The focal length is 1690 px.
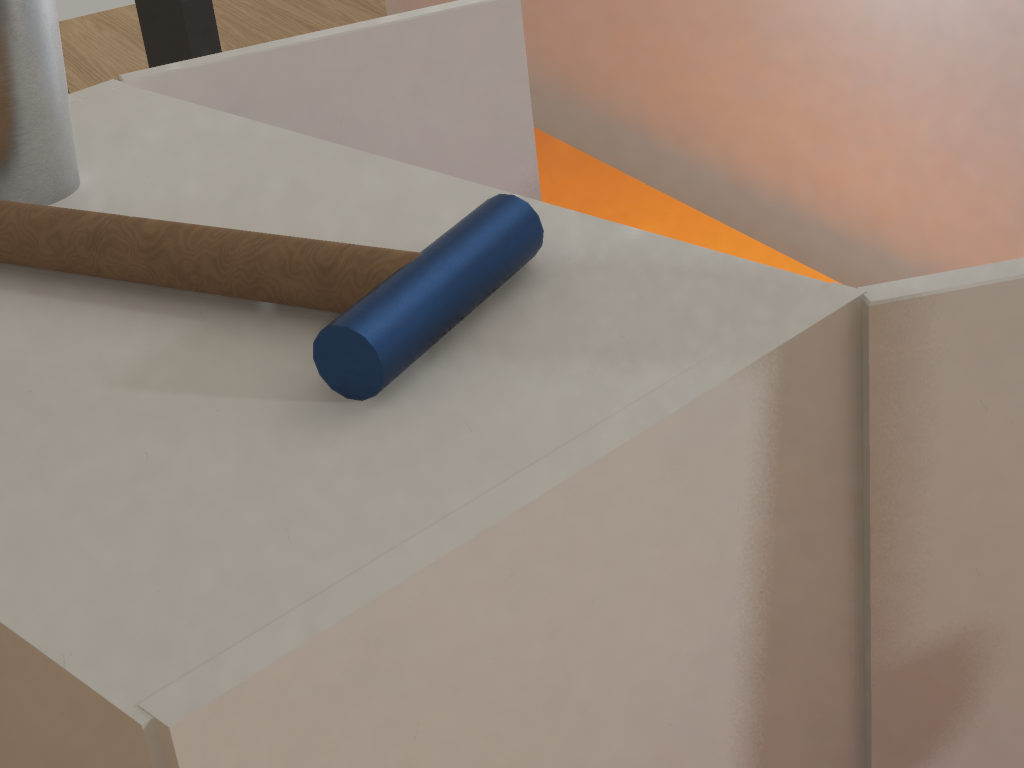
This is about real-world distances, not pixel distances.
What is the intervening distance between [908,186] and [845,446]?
26.13 inches

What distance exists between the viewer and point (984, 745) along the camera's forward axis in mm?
665

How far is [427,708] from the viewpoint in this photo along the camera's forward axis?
1.543 ft

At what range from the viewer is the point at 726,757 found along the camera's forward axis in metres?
0.590

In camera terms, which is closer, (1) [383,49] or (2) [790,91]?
(1) [383,49]

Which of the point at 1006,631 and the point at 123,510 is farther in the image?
the point at 1006,631

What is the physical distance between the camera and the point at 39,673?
0.447 m

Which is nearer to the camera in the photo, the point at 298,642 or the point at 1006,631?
the point at 298,642

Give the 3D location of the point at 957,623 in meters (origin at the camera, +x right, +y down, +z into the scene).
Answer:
(0.167, 0.090, 0.634)

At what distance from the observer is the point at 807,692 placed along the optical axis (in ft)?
2.028

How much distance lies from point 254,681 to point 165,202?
34.2 cm

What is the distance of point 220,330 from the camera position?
23.59 inches

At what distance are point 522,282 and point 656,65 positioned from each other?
0.898 meters

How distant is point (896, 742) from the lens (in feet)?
2.151

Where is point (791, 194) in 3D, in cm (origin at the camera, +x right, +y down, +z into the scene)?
(22.2, -15.0, 134.4)

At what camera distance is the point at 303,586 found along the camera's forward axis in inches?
17.82

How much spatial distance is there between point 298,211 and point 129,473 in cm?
20.3
